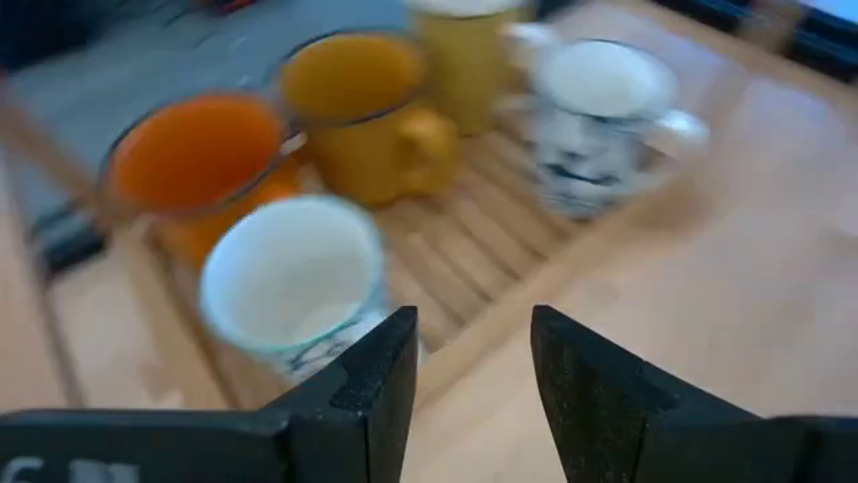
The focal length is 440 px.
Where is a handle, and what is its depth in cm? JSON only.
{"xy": [426, 132], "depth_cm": 28.8}
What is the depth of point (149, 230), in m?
0.326
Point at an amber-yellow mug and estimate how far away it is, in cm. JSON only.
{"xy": [382, 152], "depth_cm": 29.8}
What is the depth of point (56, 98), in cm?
177.1
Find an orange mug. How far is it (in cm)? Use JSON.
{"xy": [195, 169], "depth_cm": 30.0}
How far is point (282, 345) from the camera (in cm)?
17.9
